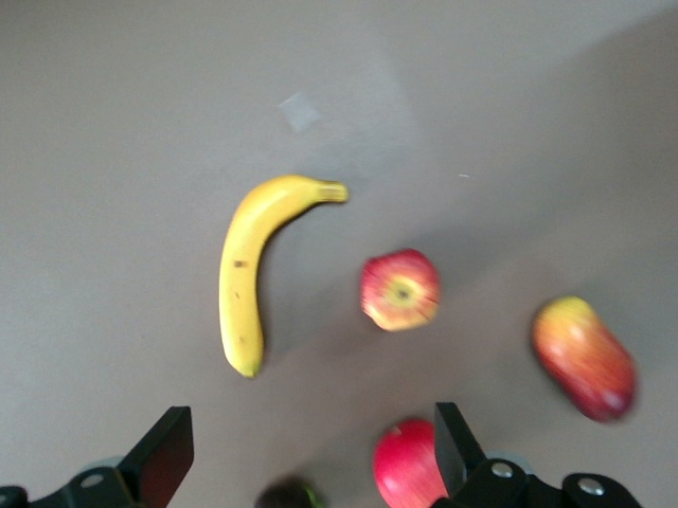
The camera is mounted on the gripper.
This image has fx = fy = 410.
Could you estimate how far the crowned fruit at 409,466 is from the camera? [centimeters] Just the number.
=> 33.7
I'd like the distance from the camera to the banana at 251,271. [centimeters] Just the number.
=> 34.4
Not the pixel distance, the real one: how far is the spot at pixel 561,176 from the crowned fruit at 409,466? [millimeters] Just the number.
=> 294
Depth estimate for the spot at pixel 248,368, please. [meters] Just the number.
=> 0.360
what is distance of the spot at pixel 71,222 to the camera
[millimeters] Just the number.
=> 369
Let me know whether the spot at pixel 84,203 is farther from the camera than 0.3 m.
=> Yes
